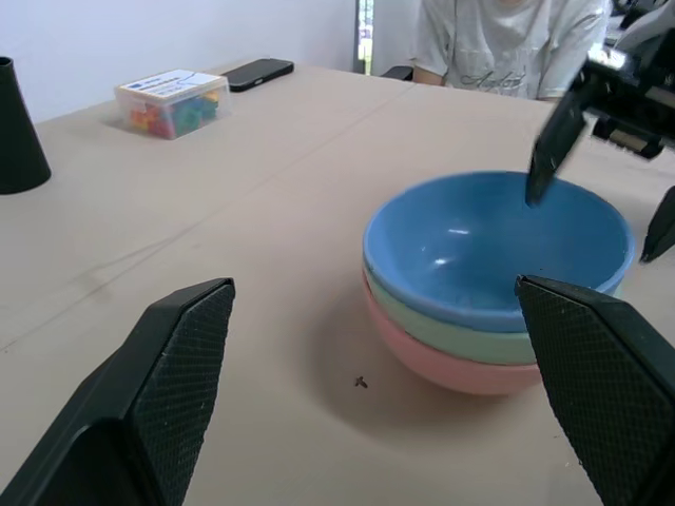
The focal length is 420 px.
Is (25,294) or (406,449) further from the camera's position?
(25,294)

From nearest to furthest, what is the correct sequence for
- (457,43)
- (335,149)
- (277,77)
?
(335,149), (277,77), (457,43)

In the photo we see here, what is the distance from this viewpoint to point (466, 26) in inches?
38.43

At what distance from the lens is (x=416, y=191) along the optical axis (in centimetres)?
27.4

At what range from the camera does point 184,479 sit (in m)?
0.070

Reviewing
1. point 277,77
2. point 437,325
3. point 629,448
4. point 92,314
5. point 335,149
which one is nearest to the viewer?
point 629,448

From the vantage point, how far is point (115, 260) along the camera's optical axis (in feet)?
1.164

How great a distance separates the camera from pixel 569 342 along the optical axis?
81mm

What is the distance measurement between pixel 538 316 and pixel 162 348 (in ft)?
0.258

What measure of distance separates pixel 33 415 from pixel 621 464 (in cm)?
29.4

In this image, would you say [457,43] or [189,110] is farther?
[457,43]

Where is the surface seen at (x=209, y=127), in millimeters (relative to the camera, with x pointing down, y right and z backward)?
(-185, -190, -596)

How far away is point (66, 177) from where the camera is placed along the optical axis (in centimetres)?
48.6

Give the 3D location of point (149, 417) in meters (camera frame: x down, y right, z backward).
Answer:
(0.024, -0.028, -0.060)

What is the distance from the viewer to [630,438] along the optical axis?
0.063 metres

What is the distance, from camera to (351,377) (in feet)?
0.827

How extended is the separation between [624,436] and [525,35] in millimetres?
1107

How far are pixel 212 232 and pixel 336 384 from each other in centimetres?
20.2

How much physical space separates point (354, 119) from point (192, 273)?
37.8 centimetres

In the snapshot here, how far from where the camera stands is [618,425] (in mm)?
66

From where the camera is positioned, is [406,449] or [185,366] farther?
[406,449]

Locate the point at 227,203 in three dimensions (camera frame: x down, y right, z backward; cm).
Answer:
(-5.2, -11.5, -42.3)

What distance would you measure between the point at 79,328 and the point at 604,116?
1.199ft
